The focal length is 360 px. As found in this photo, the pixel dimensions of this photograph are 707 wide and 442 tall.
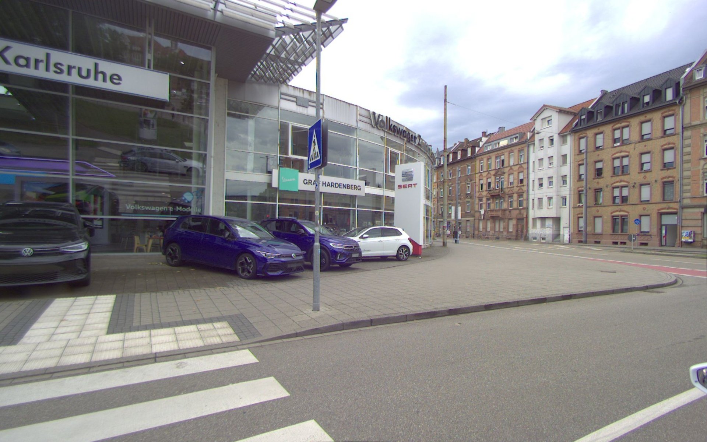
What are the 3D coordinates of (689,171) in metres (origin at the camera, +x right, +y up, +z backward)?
(32.83, 4.92, -35.70)

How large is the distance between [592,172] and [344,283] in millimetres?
48035

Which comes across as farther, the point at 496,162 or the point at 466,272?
the point at 496,162

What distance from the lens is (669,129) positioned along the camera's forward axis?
1469 inches

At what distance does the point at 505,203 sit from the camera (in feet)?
195

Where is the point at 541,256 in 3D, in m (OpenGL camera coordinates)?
(9.75, -1.67, -19.04)

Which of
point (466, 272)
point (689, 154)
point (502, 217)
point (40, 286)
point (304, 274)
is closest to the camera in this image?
point (40, 286)

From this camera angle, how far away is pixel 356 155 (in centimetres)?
2009

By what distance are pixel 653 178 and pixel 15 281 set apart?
50.0 m

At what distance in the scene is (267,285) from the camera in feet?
26.9

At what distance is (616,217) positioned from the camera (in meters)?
42.2

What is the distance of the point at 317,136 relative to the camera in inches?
234

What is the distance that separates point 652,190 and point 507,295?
139 feet

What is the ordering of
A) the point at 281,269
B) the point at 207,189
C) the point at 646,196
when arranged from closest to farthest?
the point at 281,269 < the point at 207,189 < the point at 646,196

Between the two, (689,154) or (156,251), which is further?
(689,154)

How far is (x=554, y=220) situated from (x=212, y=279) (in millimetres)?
53316

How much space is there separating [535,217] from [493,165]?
40.5 feet

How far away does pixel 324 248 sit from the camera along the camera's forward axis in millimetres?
11205

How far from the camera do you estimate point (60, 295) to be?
6614mm

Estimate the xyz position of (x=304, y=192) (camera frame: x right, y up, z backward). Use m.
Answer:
(-2.53, 1.46, -17.72)

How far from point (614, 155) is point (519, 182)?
14.9 m

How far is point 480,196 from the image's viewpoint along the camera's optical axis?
2571 inches

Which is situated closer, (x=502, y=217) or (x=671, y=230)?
(x=671, y=230)
